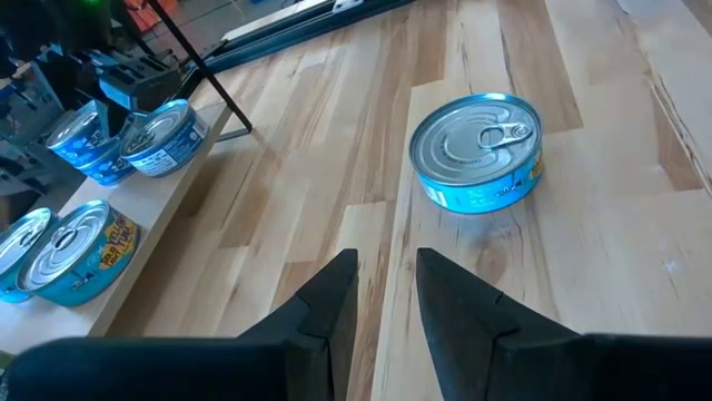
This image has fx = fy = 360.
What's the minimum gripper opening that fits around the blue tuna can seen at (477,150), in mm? 82 millimeters
